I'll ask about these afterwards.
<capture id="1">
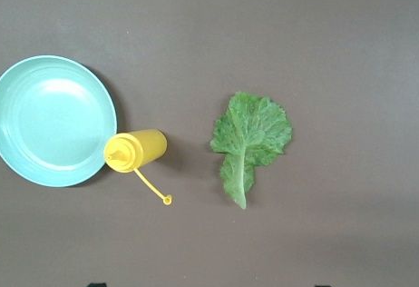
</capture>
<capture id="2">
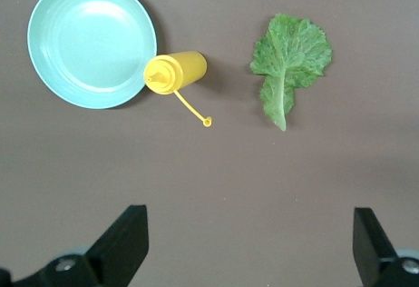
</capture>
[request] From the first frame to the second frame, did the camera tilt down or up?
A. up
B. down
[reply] B.
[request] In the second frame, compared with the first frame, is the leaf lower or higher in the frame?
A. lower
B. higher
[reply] B.
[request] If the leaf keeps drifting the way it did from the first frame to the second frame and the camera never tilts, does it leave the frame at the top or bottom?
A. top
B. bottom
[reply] A.
